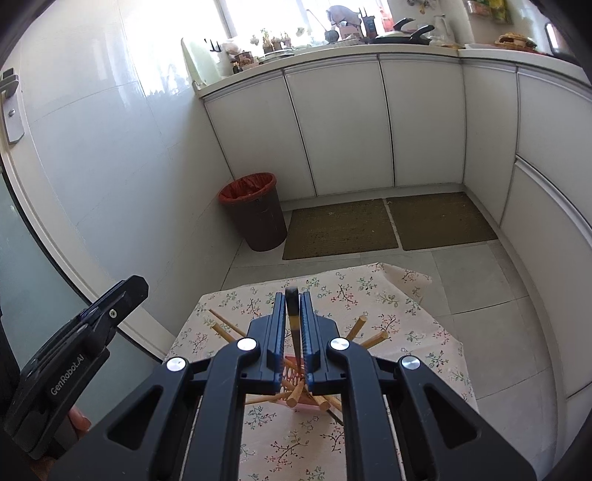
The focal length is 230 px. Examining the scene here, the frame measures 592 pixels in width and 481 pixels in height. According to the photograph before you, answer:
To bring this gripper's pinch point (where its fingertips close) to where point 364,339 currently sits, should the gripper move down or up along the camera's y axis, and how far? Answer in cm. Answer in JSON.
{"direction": "down", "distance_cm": 13.7}

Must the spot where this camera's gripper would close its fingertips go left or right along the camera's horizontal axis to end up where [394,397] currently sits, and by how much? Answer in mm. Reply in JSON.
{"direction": "right", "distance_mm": 34}

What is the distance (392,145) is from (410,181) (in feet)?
0.71

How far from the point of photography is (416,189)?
3.413 ft

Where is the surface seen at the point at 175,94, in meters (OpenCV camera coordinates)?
(-0.468, -0.602, 0.682)

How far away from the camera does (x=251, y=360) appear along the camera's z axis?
72 millimetres

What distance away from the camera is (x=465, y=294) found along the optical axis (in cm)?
60.3

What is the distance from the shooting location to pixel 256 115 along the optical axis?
896 millimetres

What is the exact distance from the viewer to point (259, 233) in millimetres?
1005

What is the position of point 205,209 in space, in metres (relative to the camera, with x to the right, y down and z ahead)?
(-0.360, -0.146, 0.898)

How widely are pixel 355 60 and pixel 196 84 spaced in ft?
2.31

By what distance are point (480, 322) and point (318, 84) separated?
1068mm

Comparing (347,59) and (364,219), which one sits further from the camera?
(364,219)

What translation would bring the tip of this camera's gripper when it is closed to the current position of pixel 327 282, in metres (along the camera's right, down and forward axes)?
(0.074, 0.045, 0.350)

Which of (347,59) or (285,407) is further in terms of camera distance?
(347,59)

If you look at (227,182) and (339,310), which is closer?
(339,310)

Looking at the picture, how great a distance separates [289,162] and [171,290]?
2.507ft

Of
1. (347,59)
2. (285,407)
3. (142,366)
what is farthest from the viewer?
(347,59)

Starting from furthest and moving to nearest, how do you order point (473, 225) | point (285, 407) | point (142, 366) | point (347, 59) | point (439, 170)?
point (439, 170)
point (473, 225)
point (347, 59)
point (142, 366)
point (285, 407)

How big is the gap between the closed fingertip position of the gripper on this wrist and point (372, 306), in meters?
0.34

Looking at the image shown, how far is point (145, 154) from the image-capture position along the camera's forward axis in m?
0.58

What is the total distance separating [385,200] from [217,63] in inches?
48.34

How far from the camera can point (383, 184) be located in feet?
3.44

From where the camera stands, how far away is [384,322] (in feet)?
1.27

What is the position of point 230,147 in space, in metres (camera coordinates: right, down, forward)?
(-0.303, -0.474, 1.018)

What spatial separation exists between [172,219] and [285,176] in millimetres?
601

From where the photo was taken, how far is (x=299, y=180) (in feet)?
3.62
